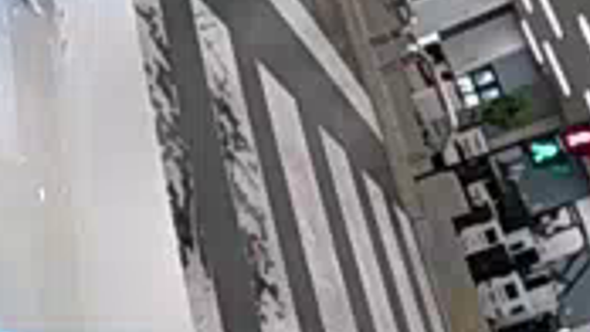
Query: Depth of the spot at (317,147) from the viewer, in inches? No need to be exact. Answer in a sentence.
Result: From the lens, the spot at (317,147) is about 184in away.
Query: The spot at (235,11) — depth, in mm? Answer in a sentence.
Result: The spot at (235,11) is at a depth of 4055mm.
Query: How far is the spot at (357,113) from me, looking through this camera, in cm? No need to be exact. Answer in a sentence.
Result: The distance from the camera to the spot at (357,113) is 644cm.
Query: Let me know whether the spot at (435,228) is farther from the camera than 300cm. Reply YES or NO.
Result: YES
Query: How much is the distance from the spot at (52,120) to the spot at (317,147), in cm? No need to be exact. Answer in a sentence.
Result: As the crow flies, the spot at (52,120) to the spot at (317,147) is 409cm.
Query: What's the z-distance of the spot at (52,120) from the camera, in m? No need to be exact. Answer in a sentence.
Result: The z-distance from the camera to the spot at (52,120) is 0.60m.
